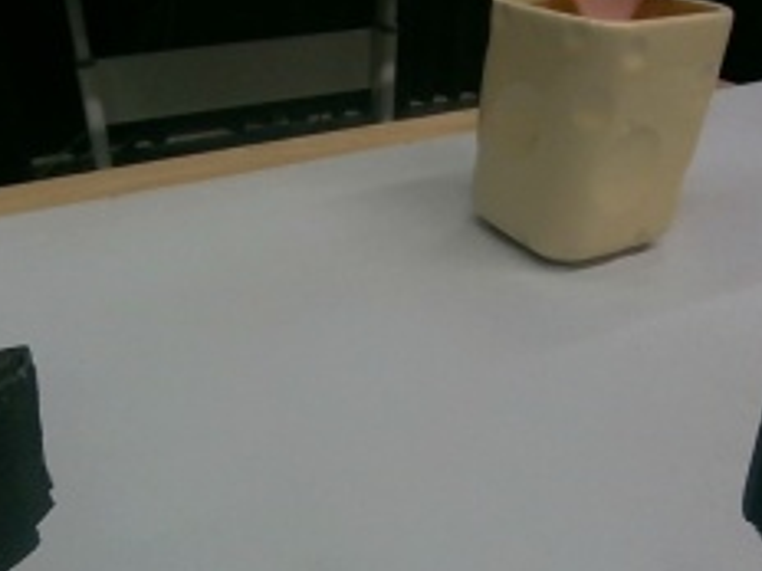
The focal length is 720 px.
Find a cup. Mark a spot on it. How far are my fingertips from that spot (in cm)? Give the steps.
Where the fingertips would meet: at (389, 398), depth ≈ 11.4 cm
Cup: at (599, 116), depth ≈ 29.6 cm
Ahead = object depth − fingertip depth = 29.6 − 11.4 = 18.2 cm
Right of the fingertips ≈ 10.3 cm
Down from the fingertips ≈ -10.6 cm
Straight-line distance = √(ahead² + right² + down²) = √(18.2² + 10.3² + (-10.6)²) = 23.4 cm
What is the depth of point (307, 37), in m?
1.762
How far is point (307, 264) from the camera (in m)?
0.346
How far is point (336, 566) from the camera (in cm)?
20.3
